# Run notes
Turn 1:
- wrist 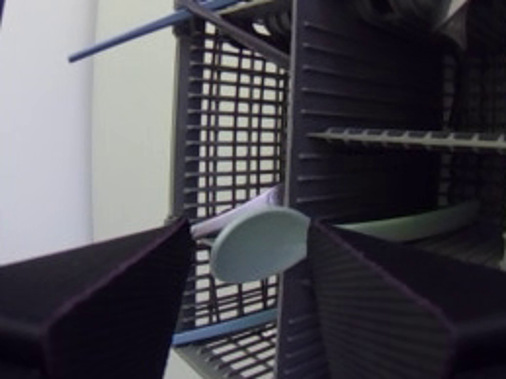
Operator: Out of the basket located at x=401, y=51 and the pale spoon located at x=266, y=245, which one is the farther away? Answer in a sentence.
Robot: Out of the basket located at x=401, y=51 and the pale spoon located at x=266, y=245, the one further from the camera is the basket.
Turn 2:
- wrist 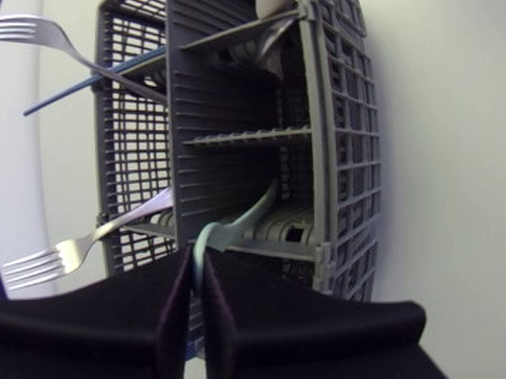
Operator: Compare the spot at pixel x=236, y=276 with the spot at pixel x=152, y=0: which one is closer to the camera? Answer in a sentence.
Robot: Looking at the spot at pixel x=236, y=276 and the spot at pixel x=152, y=0, what sits nearer the lens is the spot at pixel x=236, y=276.
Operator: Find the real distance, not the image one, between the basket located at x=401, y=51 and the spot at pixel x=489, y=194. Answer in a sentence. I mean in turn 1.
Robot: The vector from the basket located at x=401, y=51 to the spot at pixel x=489, y=194 has a length of 0.080 metres.
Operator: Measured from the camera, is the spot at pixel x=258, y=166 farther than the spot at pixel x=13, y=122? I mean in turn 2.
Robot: No.
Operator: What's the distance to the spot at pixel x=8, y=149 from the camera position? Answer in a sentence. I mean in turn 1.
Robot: The spot at pixel x=8, y=149 appears at a camera distance of 0.544 metres.
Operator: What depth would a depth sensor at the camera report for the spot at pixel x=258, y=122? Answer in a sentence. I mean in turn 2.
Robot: The spot at pixel x=258, y=122 lies at roughly 0.208 metres from the camera.
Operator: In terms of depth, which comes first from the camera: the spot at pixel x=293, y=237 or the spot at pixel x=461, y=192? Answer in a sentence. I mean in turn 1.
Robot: Between the spot at pixel x=461, y=192 and the spot at pixel x=293, y=237, the nearer to the camera turns out to be the spot at pixel x=293, y=237.
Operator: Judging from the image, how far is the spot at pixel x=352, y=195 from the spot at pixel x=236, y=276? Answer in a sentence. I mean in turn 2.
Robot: Measured in 3D, the distance from the spot at pixel x=352, y=195 to the spot at pixel x=236, y=276 is 0.077 metres.
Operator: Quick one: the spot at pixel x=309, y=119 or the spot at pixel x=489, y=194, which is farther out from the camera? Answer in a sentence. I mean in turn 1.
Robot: Between the spot at pixel x=489, y=194 and the spot at pixel x=309, y=119, the greater distance from the camera belongs to the spot at pixel x=489, y=194.
